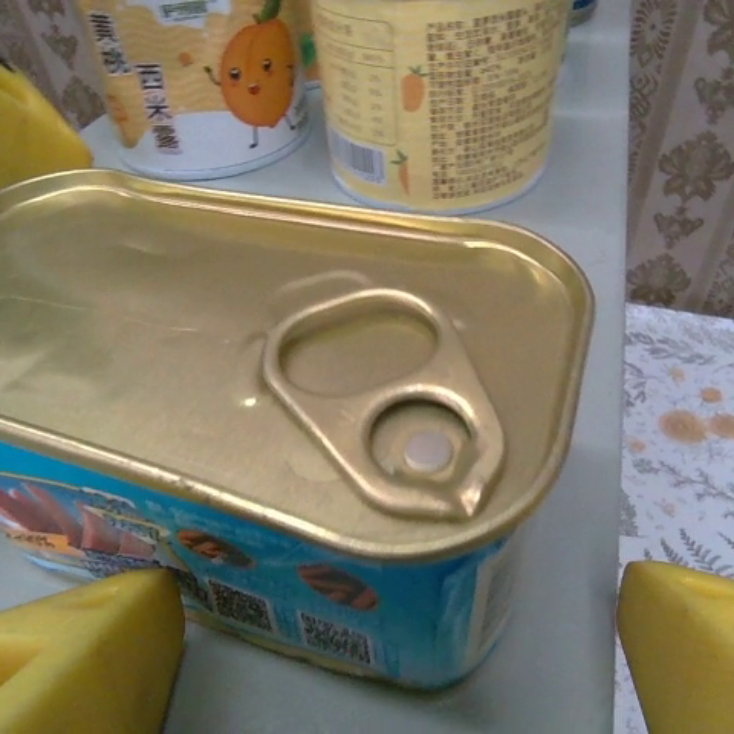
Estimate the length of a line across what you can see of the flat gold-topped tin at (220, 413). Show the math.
Real size ≈ 6.4 cm
Edge pixels: (183, 601), (264, 198)
Size in pixels = √((264 - 183)² + (601 - 198)²) = 411 px
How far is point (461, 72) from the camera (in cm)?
15.2
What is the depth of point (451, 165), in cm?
17.1
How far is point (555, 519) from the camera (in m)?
0.11
